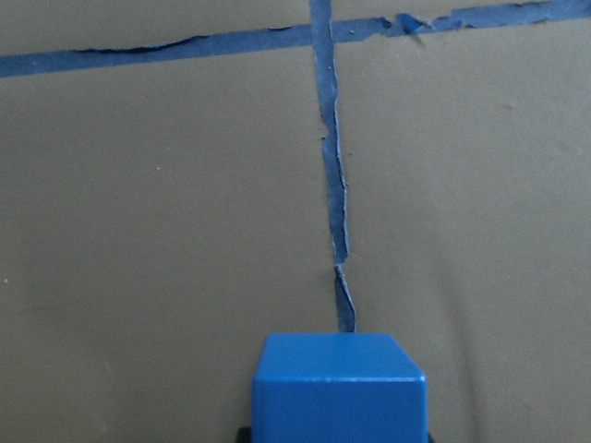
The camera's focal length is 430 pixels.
> Next, the distance between the spot at (x=453, y=313) and the spot at (x=287, y=249). (in centimetres)
8.0 cm
> What is the distance between the spot at (x=331, y=389) and the spot at (x=183, y=241), measured point to point? (in centimetres)
10.6 cm
> If I'm looking through this camera, how far away is the spot at (x=455, y=41)? (in centimetres)
19.5 cm
> Can you tell how far the spot at (x=500, y=401) is from the camera? (in centimetres)
19.0 cm
> Between the spot at (x=183, y=241) and the spot at (x=331, y=389), which is at greater depth?
the spot at (x=183, y=241)
> Estimate, in the real 3D scene, the distance from the spot at (x=500, y=401) to the spot at (x=455, y=41). (in centimetres)
16.4 cm
> In this picture, how far from the camera is the spot at (x=453, y=313)? (in centimetres)
19.2 cm
